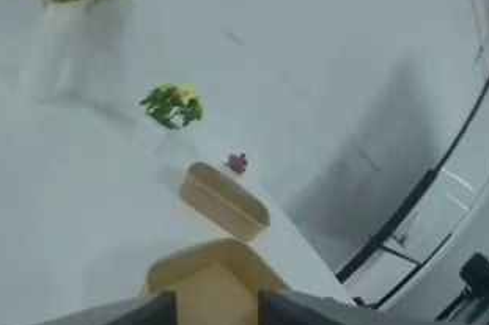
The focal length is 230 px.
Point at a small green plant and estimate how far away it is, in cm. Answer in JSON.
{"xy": [175, 104], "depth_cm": 42.8}
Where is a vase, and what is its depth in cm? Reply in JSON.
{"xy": [49, 55], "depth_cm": 33.3}
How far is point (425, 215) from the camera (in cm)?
80.3
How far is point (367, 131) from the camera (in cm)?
84.5
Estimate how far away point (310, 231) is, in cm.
109.6
